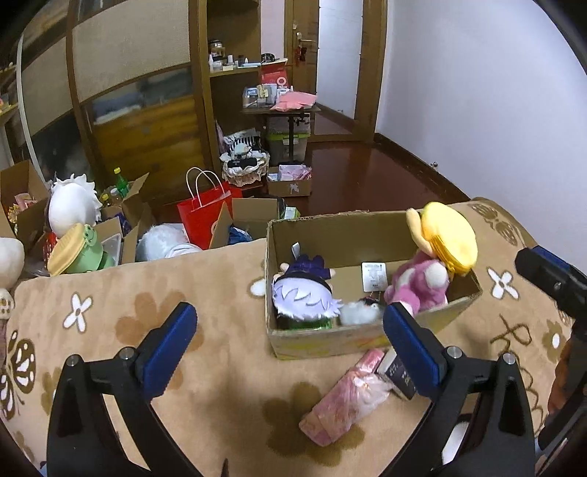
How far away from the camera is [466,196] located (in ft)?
3.974

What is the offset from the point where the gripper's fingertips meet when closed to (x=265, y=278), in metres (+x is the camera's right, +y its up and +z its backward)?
(-0.024, -0.002, -0.086)

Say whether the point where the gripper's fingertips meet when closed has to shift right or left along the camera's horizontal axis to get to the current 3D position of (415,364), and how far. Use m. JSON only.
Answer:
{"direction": "right", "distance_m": 0.049}

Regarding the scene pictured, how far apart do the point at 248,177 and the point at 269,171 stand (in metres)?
0.169

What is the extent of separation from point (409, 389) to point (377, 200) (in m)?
1.270

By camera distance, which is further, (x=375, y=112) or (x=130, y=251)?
(x=375, y=112)

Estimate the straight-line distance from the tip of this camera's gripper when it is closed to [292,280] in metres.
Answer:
0.112

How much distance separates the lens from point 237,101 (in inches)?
44.54

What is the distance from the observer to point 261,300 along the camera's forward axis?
31.8 centimetres

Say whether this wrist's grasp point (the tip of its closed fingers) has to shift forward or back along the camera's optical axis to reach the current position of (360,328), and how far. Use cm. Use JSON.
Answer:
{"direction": "forward", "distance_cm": 5.3}

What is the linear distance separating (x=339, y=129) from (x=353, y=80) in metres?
0.501

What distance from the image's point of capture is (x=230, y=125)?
47.85 inches

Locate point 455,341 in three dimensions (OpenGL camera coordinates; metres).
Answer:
(0.244, -0.151, -0.245)

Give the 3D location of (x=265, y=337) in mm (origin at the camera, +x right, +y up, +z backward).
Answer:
(-32, -127, -277)

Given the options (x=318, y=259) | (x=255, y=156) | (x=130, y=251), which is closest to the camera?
(x=318, y=259)

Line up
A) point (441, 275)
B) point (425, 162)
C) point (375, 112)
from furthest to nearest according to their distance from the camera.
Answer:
1. point (375, 112)
2. point (425, 162)
3. point (441, 275)

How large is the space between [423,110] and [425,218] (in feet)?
5.860

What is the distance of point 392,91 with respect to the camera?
1572 millimetres

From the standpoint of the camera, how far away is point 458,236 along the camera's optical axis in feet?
0.605

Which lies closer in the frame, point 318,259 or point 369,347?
point 369,347

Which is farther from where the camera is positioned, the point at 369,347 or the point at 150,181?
the point at 150,181

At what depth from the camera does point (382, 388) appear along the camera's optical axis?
0.203 meters

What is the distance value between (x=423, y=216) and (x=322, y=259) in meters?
0.146

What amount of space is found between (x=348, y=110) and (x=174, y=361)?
2175 millimetres

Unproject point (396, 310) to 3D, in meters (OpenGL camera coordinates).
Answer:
(0.050, -0.033, -0.096)

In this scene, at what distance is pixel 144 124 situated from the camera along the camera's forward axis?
35.97 inches

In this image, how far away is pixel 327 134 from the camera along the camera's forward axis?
1898mm
